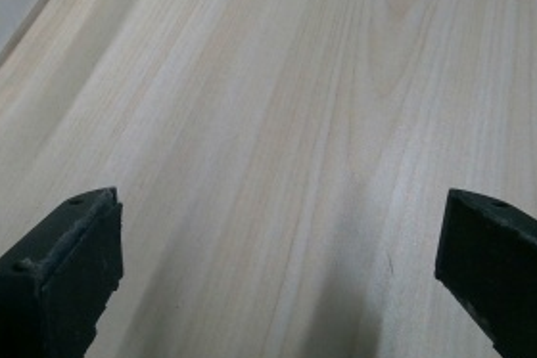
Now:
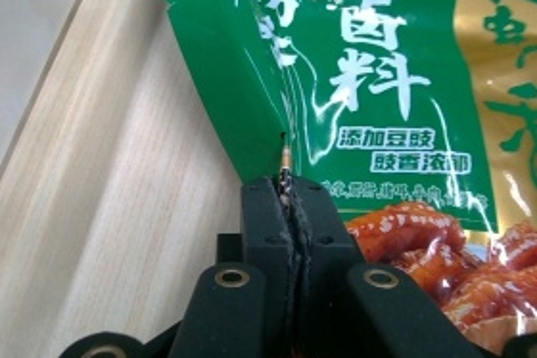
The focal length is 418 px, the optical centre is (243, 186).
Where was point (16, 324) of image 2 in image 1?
[28, 121]
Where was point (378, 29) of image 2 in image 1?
out of view
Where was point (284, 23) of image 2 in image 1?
out of view
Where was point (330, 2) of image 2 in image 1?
out of view
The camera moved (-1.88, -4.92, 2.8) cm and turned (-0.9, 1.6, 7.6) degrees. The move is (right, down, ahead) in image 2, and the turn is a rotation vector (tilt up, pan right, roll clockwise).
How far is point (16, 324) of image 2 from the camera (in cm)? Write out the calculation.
Match in image 1: (28, 121)
Lens distortion: small
Corrected for the turn = (28, 121) rotated by (0.9, -1.6, -7.6) degrees = (5, 144)
Parallax in y = 144 - 324 = -180 px
Pixels from centre = 144 - 186 = -42 px
Depth = (focal length * move down - pixels from centre * move ahead) / parallax = (418 * (-4.92) - (-42) * 2.8) / (-180) = (-2056.56 - (-117.6)) / (-180) = -1938.96 / (-180) = 10.8 cm
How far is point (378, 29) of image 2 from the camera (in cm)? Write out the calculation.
Match in image 1: out of view, so can't triangulate
Estimated depth ~ 12.3 cm
